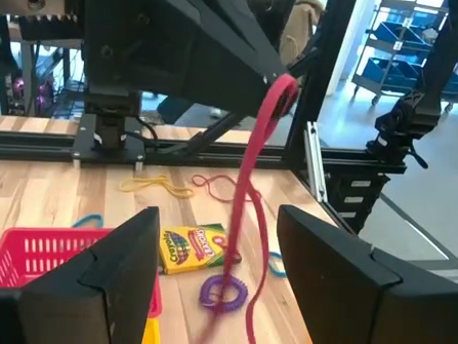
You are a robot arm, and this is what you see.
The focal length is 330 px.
**Question:** Along the approach axis only, how far from the fingertips to the yellow-and-green crayon box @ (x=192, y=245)?
Options: 27cm | 45cm | 76cm
**Answer:** 27cm

**Question:** what sideways move puts the gripper in line with the red basket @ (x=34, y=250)?
Options: left by 18cm | right by 18cm
**Answer:** left by 18cm

**Question:** Which direction, left or right, aligns the end effector with the yellow-and-green crayon box?
Options: left | right
**Answer:** left

